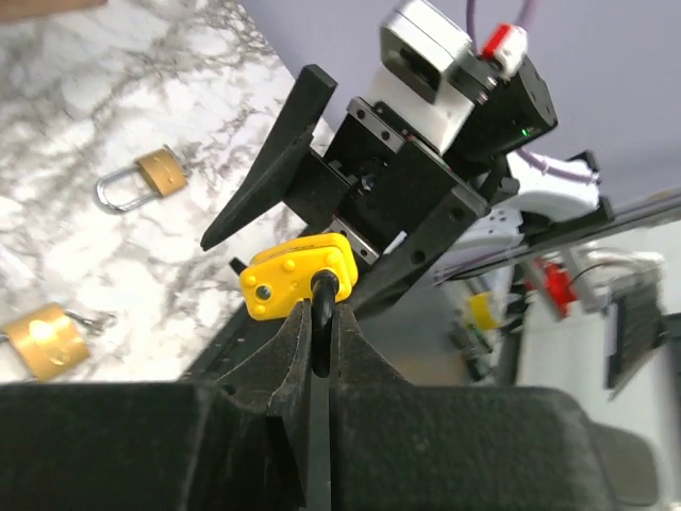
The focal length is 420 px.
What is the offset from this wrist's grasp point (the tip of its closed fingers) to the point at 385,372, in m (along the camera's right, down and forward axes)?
(0.015, 0.004, -0.064)

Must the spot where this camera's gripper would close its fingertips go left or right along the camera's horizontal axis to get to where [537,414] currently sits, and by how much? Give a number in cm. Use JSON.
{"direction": "right", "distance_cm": 2.2}

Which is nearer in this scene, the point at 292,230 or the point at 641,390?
the point at 292,230

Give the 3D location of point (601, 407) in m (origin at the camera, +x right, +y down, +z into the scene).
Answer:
(1.464, 0.830, 2.336)

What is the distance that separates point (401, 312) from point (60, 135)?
632mm

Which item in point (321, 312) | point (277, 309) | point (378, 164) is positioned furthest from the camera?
point (378, 164)

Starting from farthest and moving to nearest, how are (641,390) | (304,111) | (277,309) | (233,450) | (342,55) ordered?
(641,390) → (342,55) → (304,111) → (277,309) → (233,450)

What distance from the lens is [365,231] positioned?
11.49 inches

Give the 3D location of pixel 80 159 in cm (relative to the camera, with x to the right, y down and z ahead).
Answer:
(-31.2, -12.0, 49.0)

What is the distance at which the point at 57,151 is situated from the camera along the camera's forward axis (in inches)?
18.70

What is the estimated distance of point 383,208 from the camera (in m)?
0.267

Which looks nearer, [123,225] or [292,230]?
[123,225]

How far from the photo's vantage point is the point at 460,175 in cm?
34.8

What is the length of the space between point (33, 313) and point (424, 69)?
42.2 centimetres

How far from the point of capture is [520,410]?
3.4cm

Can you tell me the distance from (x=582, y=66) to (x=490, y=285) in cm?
65.5

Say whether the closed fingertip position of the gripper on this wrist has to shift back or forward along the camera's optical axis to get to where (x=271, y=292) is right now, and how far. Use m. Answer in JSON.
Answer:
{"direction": "forward", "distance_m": 0.027}

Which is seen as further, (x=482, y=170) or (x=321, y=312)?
(x=482, y=170)

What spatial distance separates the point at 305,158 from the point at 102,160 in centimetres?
36.1

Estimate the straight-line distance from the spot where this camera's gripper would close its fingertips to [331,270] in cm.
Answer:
2.5

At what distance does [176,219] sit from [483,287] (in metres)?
0.855

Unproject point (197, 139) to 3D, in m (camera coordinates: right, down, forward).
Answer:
(-0.217, -0.179, 0.617)

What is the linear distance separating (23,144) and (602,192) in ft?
2.834

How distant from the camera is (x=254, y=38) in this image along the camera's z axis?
77.4 centimetres

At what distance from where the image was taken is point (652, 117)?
2.101 feet

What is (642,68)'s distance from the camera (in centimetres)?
61.0

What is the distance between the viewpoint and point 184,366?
51.0cm
